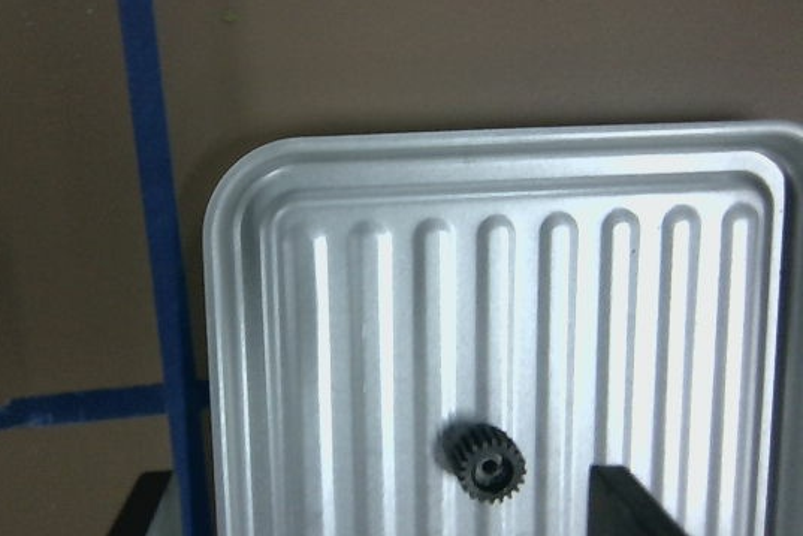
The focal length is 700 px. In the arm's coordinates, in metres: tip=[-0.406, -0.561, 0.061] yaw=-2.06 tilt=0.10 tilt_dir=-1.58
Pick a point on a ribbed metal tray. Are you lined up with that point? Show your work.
Ribbed metal tray: pixel (571, 288)
Where the gripper would land: (348, 404)
Error right in the image ≈ 0.072 m
Error up in the image ≈ 0.035 m
Image right, in the arm's axes = (cos(yaw), sin(yaw)) = (cos(-2.06), sin(-2.06)) = (-0.470, -0.883)
Image up, in the arm's axes = (-sin(yaw), cos(yaw)) = (0.883, -0.470)
Move = error right × image right + error up × image up = 0.072 × (-0.470, -0.883) + 0.035 × (0.883, -0.470) = (-0.003, -0.080) m
Goal = tip + move = (-0.406, -0.561) + (-0.003, -0.080) = (-0.409, -0.641) m
Length of the move = √((-0.003)² + (-0.080)²) = 0.080 m
Lined up (within 0.02 m)? 0.080 ≥ 0.02, so no
